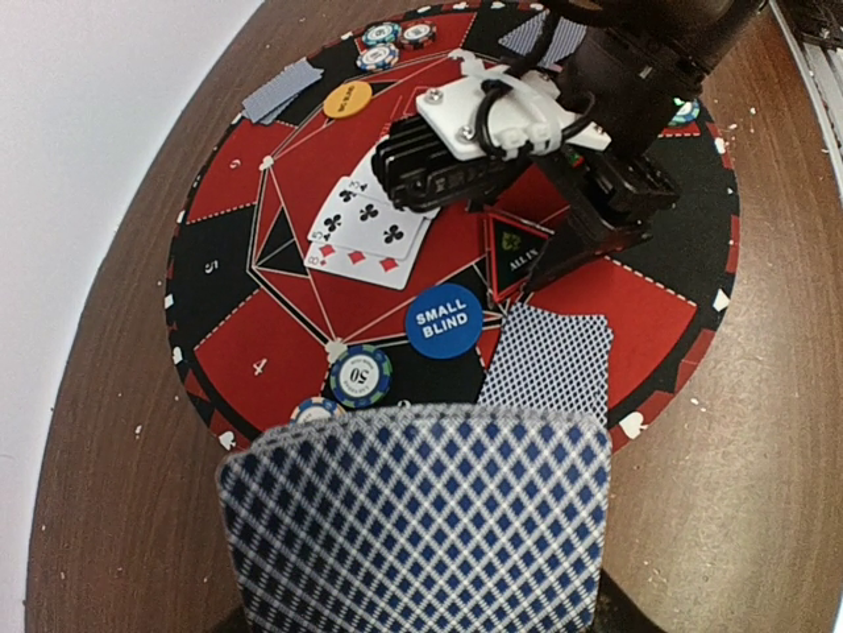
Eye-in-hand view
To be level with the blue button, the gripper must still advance 183 mm.
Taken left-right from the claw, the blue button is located 3 mm right.
